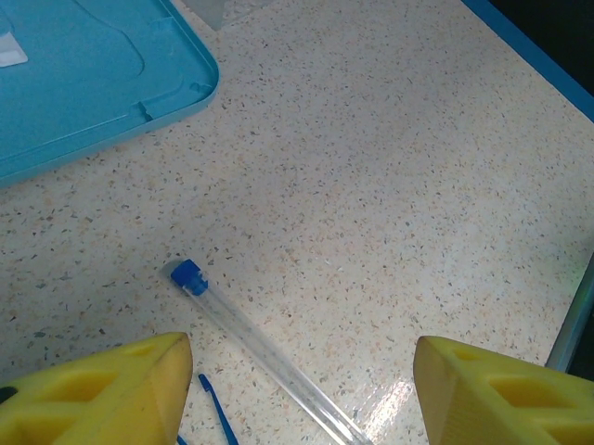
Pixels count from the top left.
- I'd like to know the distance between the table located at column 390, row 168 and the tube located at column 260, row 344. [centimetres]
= 18.6
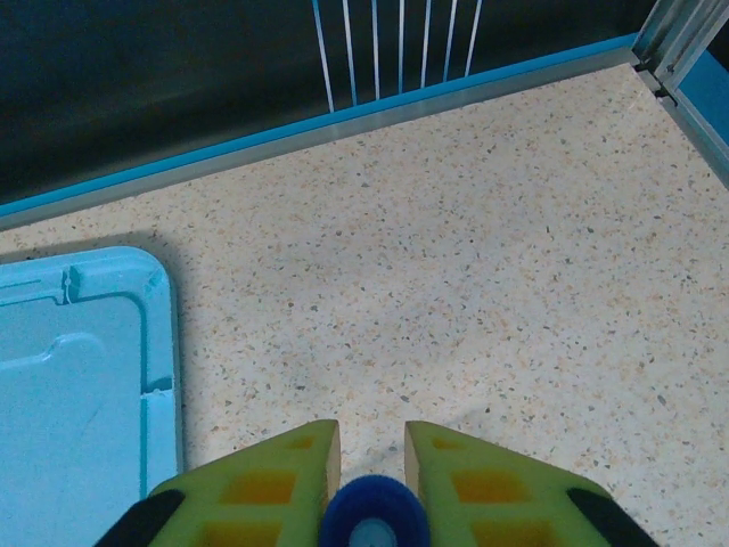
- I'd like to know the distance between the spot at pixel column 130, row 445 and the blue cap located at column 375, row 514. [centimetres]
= 21.5
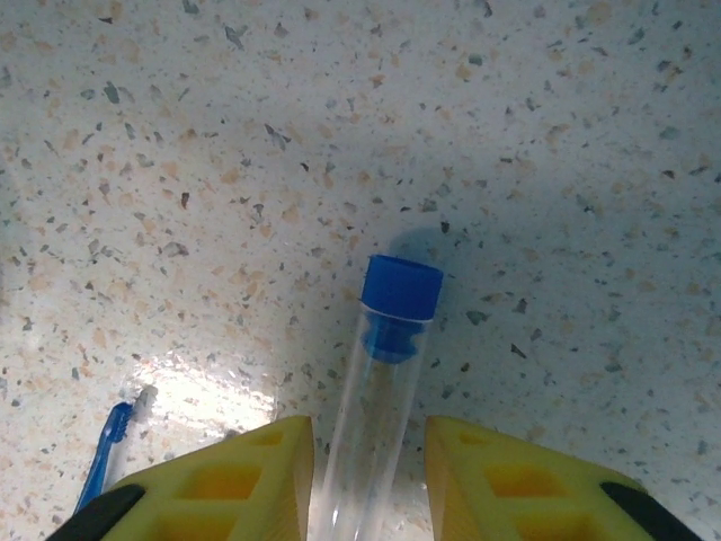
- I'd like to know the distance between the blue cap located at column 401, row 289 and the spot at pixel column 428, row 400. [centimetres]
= 3.0
